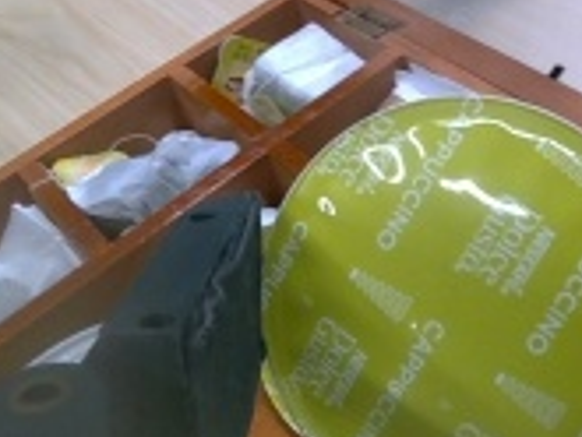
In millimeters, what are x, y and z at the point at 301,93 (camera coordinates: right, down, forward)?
(5, -46, 283)

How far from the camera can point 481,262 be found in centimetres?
8.3

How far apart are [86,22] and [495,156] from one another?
384 millimetres

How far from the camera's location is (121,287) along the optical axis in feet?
0.811

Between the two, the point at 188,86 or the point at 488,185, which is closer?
the point at 488,185

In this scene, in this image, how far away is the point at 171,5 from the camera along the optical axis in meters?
0.426

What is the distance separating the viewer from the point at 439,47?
0.277m

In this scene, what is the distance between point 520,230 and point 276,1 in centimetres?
25.2

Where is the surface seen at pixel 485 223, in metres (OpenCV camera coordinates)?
(0.022, 0.001, 0.084)

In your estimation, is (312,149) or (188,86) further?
(188,86)

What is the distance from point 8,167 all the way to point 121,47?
146 millimetres

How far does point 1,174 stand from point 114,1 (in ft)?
0.624

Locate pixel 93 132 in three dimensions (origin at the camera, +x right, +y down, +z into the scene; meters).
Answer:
(-0.071, -0.032, 0.292)

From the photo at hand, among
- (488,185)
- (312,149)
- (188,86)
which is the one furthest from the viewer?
(188,86)

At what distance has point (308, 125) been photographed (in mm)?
265

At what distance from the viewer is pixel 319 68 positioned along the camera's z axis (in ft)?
0.953

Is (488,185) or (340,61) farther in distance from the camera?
(340,61)

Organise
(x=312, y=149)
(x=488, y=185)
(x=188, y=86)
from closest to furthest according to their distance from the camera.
(x=488, y=185) < (x=312, y=149) < (x=188, y=86)

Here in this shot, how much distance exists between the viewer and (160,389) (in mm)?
71

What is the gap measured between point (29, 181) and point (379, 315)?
0.215 meters

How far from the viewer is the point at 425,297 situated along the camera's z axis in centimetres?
8.5

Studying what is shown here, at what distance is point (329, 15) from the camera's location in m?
0.302
